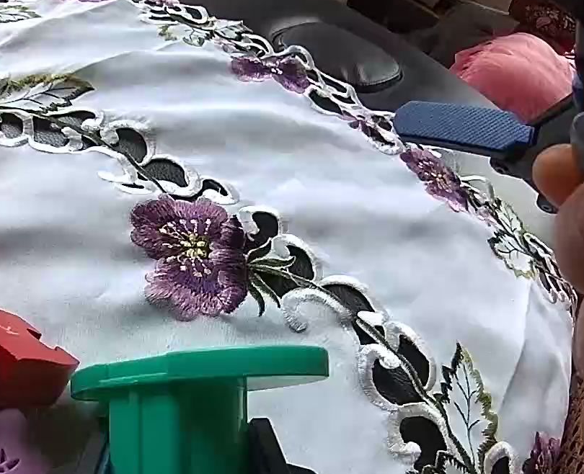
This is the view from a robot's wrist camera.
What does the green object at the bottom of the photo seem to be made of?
Plastic, by the look of it

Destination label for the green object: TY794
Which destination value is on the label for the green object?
The label gives the destination as TY794.

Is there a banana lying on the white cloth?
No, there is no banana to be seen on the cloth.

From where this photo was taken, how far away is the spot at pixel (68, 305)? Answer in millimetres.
Approx. 138 millimeters

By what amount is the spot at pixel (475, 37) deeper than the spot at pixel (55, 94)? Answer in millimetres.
Approx. 1603 millimeters

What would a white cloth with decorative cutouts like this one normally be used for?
It is normally used to cover and decorate a surface such as a table.

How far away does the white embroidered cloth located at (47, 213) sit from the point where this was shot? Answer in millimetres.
Approx. 159 millimeters

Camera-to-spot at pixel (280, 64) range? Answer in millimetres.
Approx. 316 millimeters

